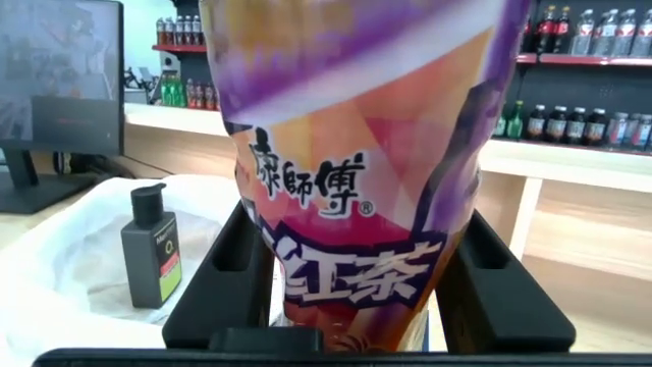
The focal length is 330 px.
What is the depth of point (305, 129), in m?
0.06
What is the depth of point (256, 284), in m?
0.08
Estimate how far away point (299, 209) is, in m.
0.07
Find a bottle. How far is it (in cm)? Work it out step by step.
Position in the image: (150, 233)
Endpoints: (143, 188), (159, 306)
Apparent span = sqrt((159 - 143)^2 + (306 - 188)^2) = 119 px
True span ≈ 13.7 cm
Distance = focal length * true span / apparent span = 330 * 13.7 / 119 = 38.0 cm
